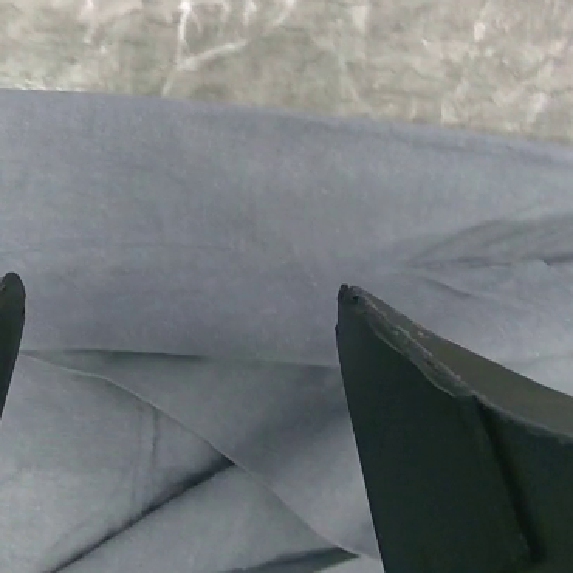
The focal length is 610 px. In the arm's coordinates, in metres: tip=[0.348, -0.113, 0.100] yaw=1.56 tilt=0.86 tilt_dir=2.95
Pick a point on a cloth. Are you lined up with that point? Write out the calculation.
Cloth: pixel (181, 239)
Where the gripper would land if lowered vertically: (145, 263)
Offset right in the picture: about 0.015 m
Offset up in the picture: about 0.008 m
Picture right, in the arm's axes = (cos(yaw), sin(yaw)) = (cos(1.56), sin(1.56)) = (0.011, 1.000)
Picture up, in the arm's axes = (-sin(yaw), cos(yaw)) = (-1.000, 0.011)
Move = offset right * picture right + offset up * picture up = 0.015 * (0.011, 1.000) + 0.008 * (-1.000, 0.011) = (-0.008, 0.015) m
New position = tip + move = (0.348, -0.113) + (-0.008, 0.015) = (0.340, -0.098) m
Length of the move = sqrt((-0.008)^2 + 0.015^2) = 0.017 m
Lined up (within 0.02 m)? 0.017 < 0.02, so yes
